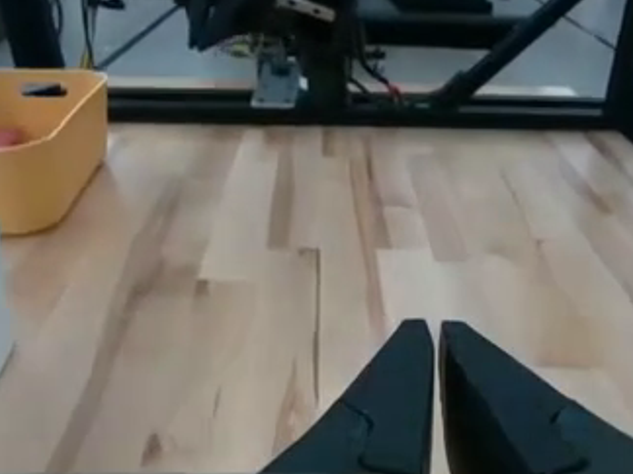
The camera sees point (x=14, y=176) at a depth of 19.1 inches.
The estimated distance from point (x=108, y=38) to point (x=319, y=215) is 144.9 inches.
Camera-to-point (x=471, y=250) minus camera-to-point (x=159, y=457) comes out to 6.8 inches.
